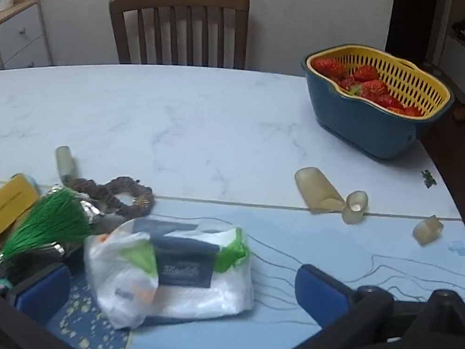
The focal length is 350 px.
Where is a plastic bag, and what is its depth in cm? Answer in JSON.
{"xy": [155, 271], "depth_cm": 22.1}
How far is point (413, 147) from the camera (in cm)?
37.5
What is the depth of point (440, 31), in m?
2.06
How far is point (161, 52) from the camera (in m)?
1.16
